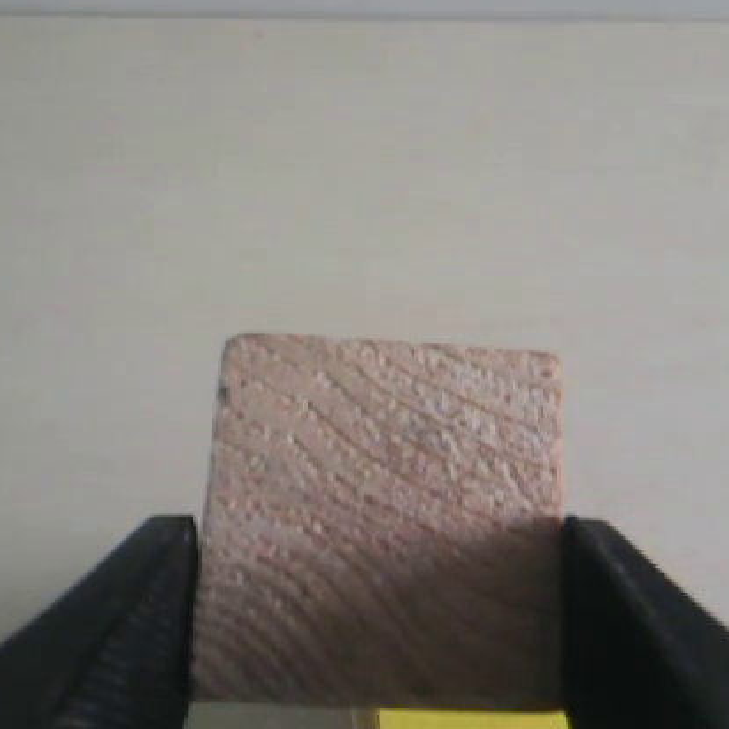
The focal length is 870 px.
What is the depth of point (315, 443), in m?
0.11
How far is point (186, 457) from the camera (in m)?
0.44
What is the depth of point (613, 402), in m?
0.47
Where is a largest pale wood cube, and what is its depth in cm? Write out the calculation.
Location: (377, 558)
Edge pixels: (373, 705), (389, 343)
Apparent size = √((389 - 373)² + (705 - 343)²) = 362 px
Actual size ≈ 4.5 cm
Depth = focal length × actual size / apparent size = 870 × 4.5 / 362 = 10.8 cm
